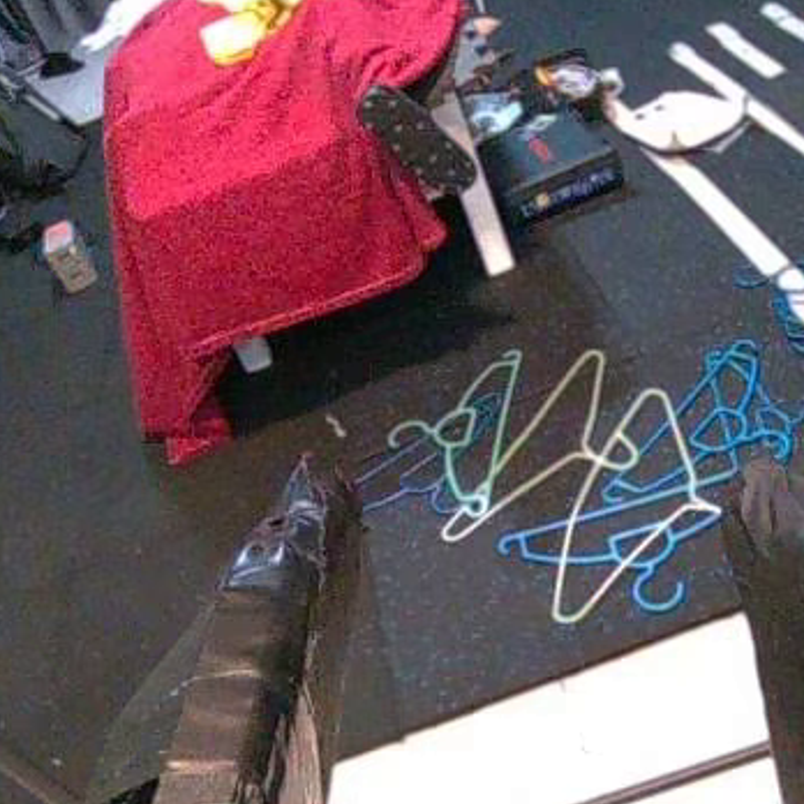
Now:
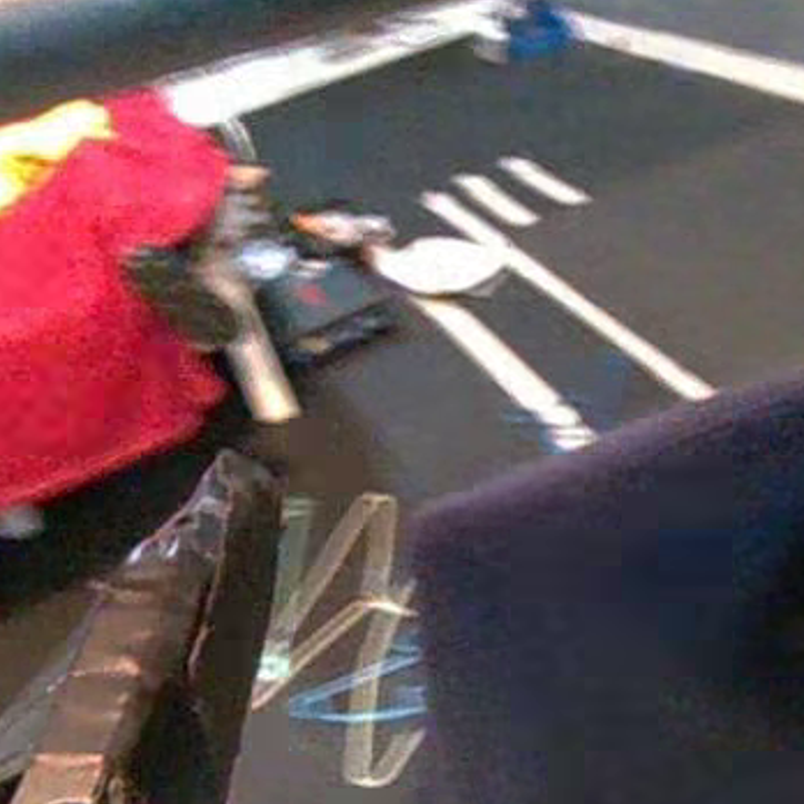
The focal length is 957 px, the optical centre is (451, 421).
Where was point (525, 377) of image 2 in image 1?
[756, 238]
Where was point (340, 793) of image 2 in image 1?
[535, 622]
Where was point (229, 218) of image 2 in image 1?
[462, 62]
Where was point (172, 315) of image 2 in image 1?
[401, 158]
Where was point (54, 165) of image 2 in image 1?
[293, 7]
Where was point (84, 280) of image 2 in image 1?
[320, 122]
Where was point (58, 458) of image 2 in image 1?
[294, 295]
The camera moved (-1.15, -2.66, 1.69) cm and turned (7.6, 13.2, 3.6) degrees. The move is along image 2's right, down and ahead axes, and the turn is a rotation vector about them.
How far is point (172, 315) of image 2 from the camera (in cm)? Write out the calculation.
Same point in image 1: (401, 158)
Lens distortion: small
Corrected for the turn = (401, 158) rotated by (-7.6, -13.2, -3.6) degrees = (165, 294)
Disparity in y = 294 - 315 = -21 px
Pixels from centre = 294 - 421 = -127 px
Depth = (focal length * move down - pixels from centre * move ahead) / disparity = (957 * (-2.66) - (-127) * 1.69) / (-21) = (-2545.62 - (-214.63)) / (-21) = -2330.99 / (-21) = 111.0 cm
